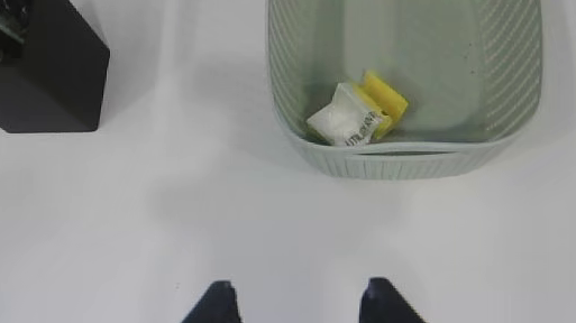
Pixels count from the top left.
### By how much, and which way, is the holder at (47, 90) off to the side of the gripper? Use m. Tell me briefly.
Just about 0.15 meters to the left.

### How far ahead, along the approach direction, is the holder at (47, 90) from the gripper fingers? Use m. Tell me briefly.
Approximately 0.25 meters.

